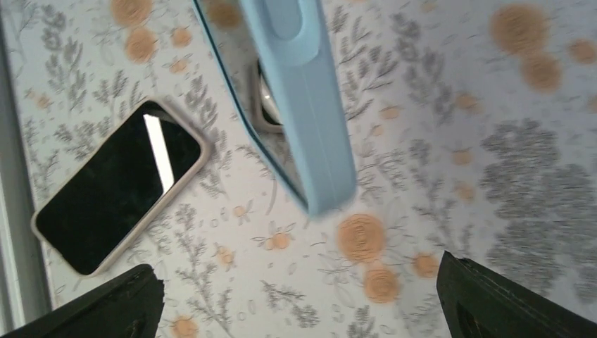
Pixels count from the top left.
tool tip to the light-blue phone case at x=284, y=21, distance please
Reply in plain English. 7.6 centimetres, roughly.
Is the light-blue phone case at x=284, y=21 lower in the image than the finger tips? No.
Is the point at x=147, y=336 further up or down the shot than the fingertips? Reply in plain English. The point at x=147, y=336 is further down in the shot.
